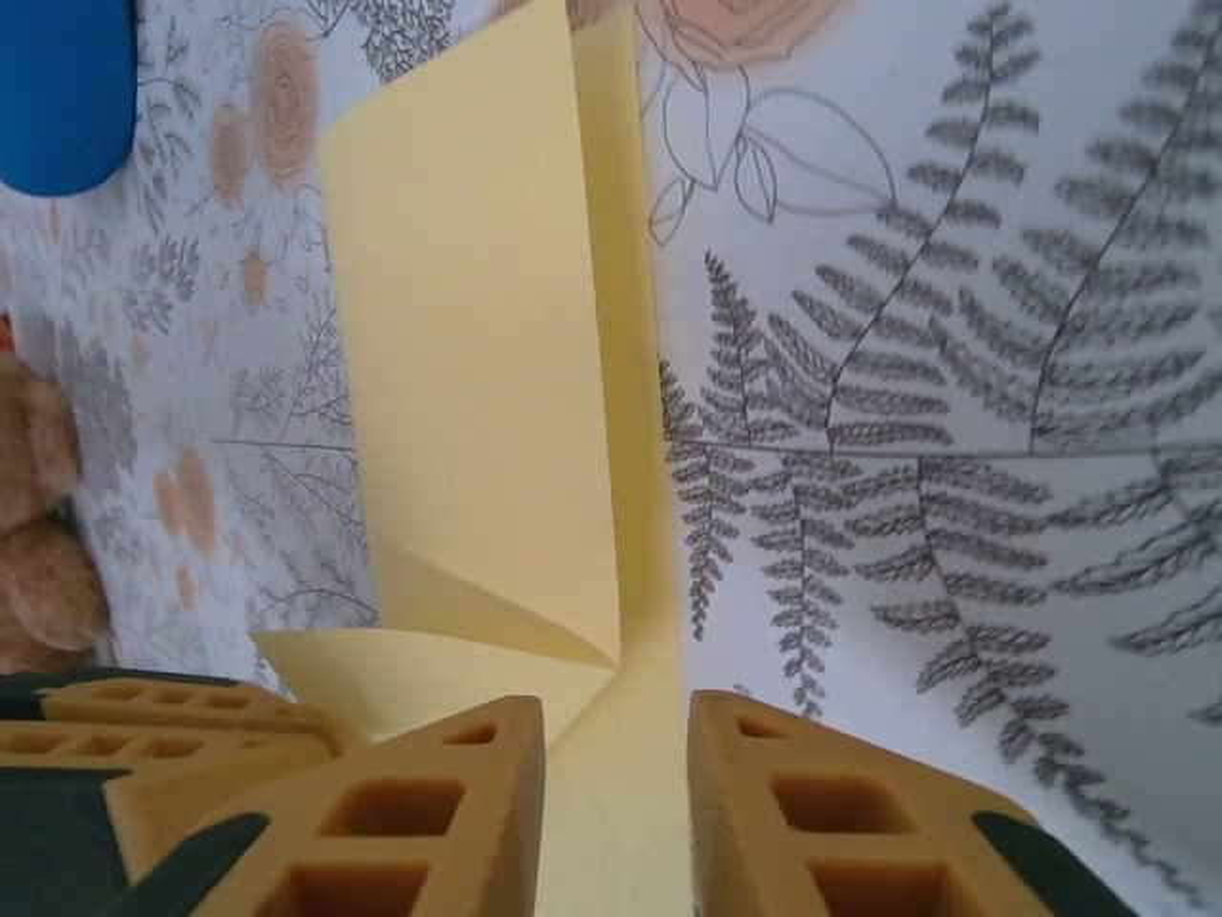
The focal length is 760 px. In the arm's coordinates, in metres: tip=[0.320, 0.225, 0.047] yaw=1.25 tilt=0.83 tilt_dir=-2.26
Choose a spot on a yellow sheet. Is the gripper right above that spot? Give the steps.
Yellow sheet: at (485, 205)
Where the gripper would land: (768, 650)
Gap right in the picture ~ -0.059 m
Gap up in the picture ~ 0.071 m
Picture right, in the arm's axes = (cos(yaw), sin(yaw)) = (cos(1.25), sin(1.25)) = (0.315, 0.949)
Picture up, in the arm's axes = (-sin(yaw), cos(yaw)) = (-0.949, 0.315)
Move = gap right * picture right + gap up * picture up = -0.059 * (0.315, 0.949) + 0.071 * (-0.949, 0.315) = (-0.086, -0.034) m
Target = tip + move = (0.320, 0.225) + (-0.086, -0.034) = (0.234, 0.191) m
Distance to move = sqrt((-0.086)**2 + (-0.034)**2) = 0.092 m
Lined up (within 0.02 m)? 0.092 >= 0.02, so no
